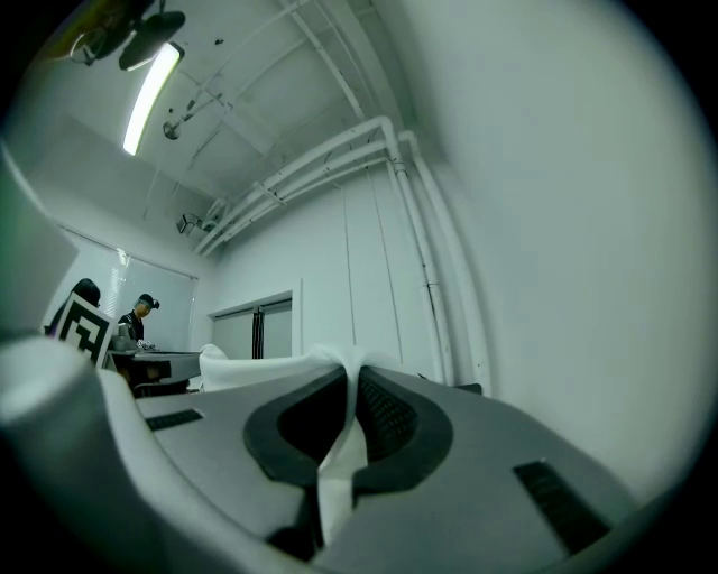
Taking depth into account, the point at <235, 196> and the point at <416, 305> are 2940 millimeters apart.
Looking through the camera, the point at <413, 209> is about 1100 millimeters away.
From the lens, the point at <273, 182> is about 1406 millimeters away.
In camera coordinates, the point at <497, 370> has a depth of 703 millimeters.
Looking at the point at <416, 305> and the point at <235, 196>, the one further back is the point at <235, 196>.
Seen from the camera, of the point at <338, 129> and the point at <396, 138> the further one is the point at <338, 129>.
